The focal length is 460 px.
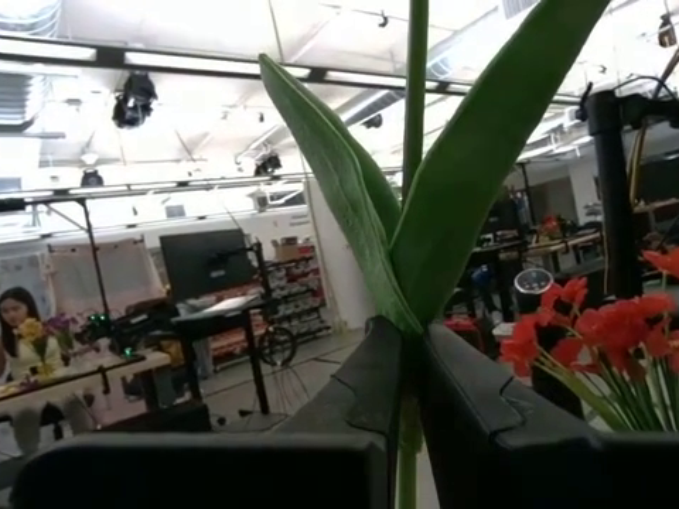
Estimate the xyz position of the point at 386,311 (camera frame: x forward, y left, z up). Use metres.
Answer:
(0.107, -0.011, -0.013)

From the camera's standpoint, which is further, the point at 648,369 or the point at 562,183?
the point at 562,183

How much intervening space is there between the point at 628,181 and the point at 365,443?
3.175 ft

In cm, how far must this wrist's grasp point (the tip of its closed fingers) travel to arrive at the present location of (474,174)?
4.1

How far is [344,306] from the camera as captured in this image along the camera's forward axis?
18.497ft

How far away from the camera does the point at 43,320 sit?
2.602 meters

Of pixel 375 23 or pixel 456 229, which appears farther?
pixel 375 23

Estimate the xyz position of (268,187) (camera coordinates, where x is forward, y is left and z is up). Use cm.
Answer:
(543.8, 82.4, 78.5)

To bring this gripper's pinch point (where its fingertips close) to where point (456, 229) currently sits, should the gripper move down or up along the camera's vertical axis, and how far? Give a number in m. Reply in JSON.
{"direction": "up", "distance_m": 0.026}

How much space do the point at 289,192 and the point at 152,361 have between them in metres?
3.278

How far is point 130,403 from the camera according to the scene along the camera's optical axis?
2.939 metres

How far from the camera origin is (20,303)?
9.104 ft

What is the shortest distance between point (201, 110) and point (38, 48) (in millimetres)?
2417

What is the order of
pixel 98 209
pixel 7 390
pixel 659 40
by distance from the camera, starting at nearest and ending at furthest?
pixel 7 390
pixel 659 40
pixel 98 209

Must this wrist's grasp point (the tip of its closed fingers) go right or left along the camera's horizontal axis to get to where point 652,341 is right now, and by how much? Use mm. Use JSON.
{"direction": "right", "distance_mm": 182}

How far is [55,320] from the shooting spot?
102.45 inches

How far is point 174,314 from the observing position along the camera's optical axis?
3.326 m

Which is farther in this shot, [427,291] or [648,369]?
[648,369]

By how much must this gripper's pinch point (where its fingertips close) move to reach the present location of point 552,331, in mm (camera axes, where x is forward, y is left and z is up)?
(218, -140, -37)

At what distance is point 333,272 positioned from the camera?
563.8 cm

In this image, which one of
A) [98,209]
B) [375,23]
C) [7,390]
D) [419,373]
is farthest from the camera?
[98,209]

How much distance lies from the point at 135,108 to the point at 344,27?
1.978 meters

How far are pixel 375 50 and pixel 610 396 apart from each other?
3.737 metres

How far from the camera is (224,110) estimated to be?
4.926 metres

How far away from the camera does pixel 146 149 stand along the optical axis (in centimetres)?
489.7

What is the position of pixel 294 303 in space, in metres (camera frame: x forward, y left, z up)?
(5.406, 0.509, -0.572)

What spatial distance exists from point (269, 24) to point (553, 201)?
10.185 ft
